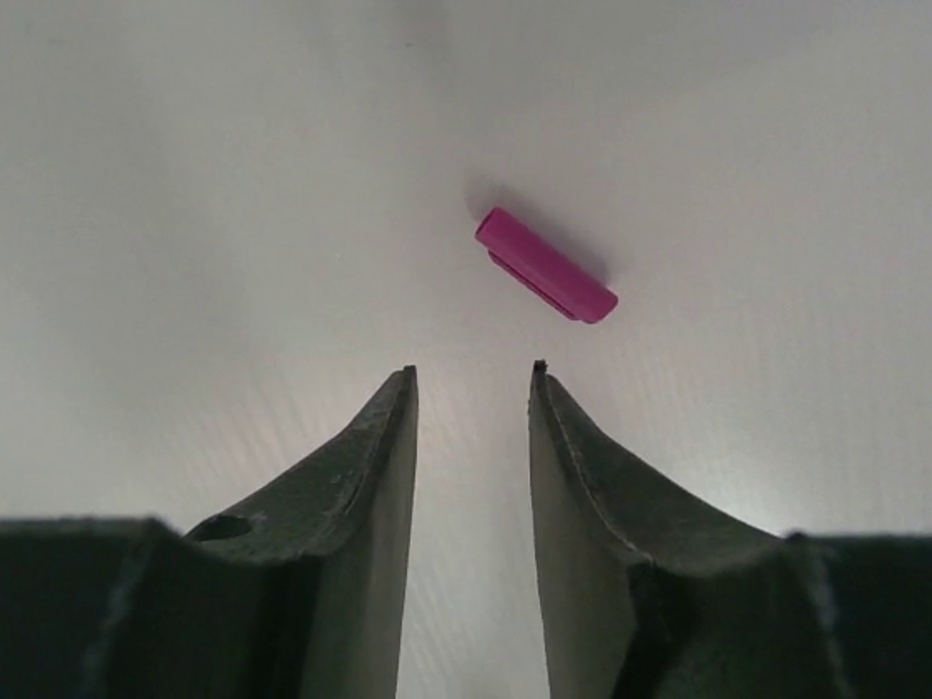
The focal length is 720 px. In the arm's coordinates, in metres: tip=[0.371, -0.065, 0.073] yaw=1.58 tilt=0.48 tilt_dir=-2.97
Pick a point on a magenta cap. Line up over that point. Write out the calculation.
Magenta cap: pixel (545, 271)
Where the gripper would land: (491, 277)
Offset right in the image ≈ 0.014 m
Offset up in the image ≈ 0.006 m
Image right, in the arm's axes = (cos(yaw), sin(yaw)) = (cos(1.58), sin(1.58)) = (-0.009, 1.000)
Image up, in the arm's axes = (-sin(yaw), cos(yaw)) = (-1.000, -0.009)
Move = offset right × image right + offset up × image up = 0.014 × (-0.009, 1.000) + 0.006 × (-1.000, -0.009) = (-0.006, 0.014) m
Target = tip + move = (0.371, -0.065) + (-0.006, 0.014) = (0.365, -0.051) m
Distance to move = √((-0.006)² + 0.014²) = 0.015 m
Already lined up (within 0.02 m)? 0.015 < 0.02, so yes
